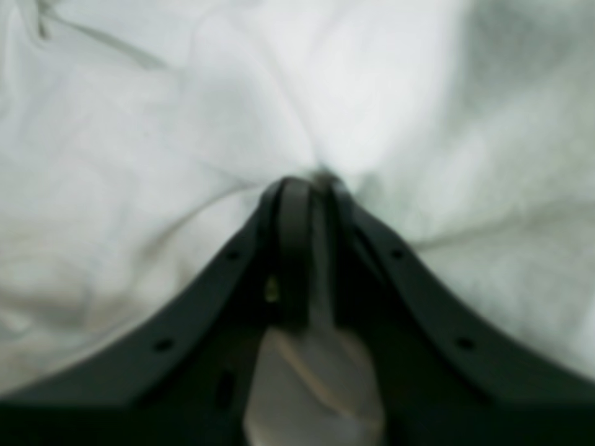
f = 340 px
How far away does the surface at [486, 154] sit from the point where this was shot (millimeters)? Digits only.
100
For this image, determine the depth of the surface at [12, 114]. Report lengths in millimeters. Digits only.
147
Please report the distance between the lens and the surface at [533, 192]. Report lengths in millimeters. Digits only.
97
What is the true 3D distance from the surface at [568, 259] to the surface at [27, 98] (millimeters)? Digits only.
205
